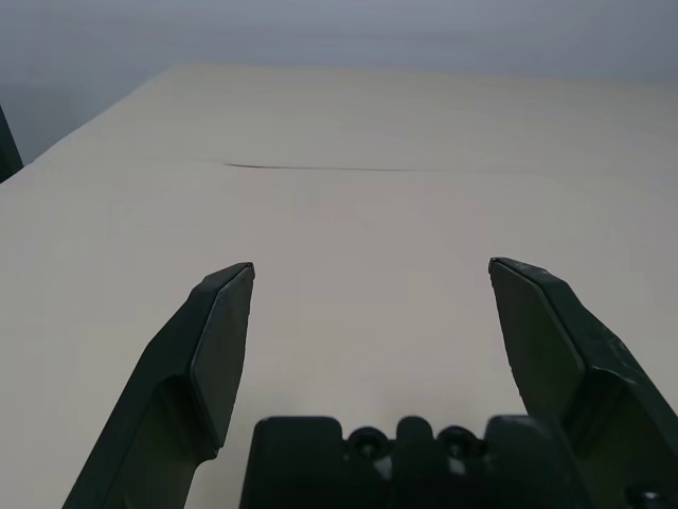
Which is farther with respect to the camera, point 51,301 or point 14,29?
point 14,29

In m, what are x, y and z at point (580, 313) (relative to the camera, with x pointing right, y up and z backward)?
(0.050, -0.012, -0.087)

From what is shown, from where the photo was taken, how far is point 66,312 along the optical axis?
22.2 cm

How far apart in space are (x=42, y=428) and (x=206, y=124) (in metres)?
0.391

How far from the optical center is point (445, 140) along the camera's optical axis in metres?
0.476

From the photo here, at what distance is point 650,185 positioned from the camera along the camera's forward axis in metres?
0.404

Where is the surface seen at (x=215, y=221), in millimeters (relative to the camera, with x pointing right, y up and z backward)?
(-95, 27, -317)

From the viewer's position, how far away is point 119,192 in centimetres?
34.8

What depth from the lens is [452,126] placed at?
0.516 metres

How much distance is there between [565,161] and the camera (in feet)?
1.450

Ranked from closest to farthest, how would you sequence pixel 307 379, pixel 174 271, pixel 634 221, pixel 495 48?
pixel 307 379 < pixel 174 271 < pixel 634 221 < pixel 495 48

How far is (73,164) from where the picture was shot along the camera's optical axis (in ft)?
1.272

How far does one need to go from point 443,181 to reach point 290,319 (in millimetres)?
230

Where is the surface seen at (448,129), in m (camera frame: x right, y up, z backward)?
(0.130, 0.154, -0.503)

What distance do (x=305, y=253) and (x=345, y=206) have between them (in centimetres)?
7.9

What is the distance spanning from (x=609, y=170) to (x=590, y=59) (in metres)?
0.384

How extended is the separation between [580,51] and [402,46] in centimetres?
29.6

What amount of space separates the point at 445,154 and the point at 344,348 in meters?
0.297

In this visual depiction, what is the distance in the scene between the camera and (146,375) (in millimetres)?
77

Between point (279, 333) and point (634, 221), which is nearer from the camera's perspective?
point (279, 333)

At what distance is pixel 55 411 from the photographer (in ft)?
0.562

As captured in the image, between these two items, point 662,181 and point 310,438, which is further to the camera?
point 662,181

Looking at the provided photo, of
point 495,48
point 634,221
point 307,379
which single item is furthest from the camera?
point 495,48
